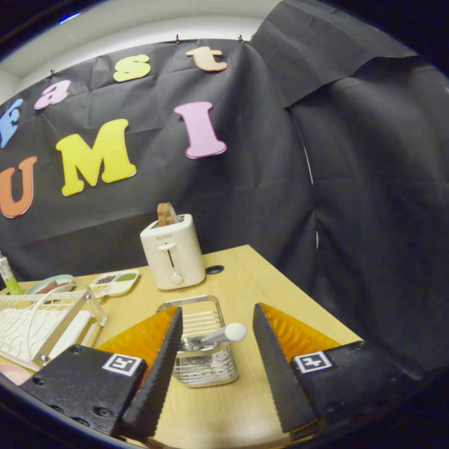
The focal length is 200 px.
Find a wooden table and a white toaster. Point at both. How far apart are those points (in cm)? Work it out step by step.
Wooden table: at (249, 268), depth ≈ 45.9 cm
White toaster: at (173, 252), depth ≈ 40.0 cm
Offset in the image plane ≈ 17.3 cm
Depth offset = 45.9 - 40.0 = 5.9 cm
Straight-line distance = √(offset in the image plane² + depth offset²) = √(17.3² + 5.9²) = 18.3 cm
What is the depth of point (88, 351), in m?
0.06
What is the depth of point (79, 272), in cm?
65.6
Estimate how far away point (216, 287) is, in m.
0.40
